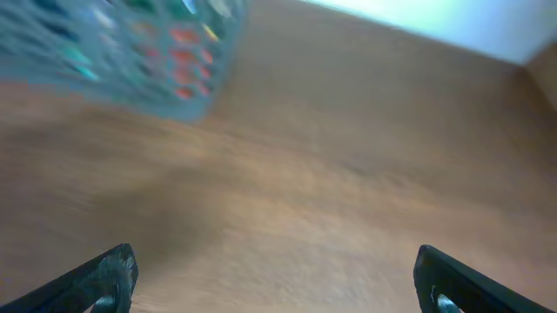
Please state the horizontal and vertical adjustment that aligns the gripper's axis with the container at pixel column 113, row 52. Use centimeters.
left 15 cm / up 5 cm
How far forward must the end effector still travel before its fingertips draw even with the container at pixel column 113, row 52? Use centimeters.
about 19 cm
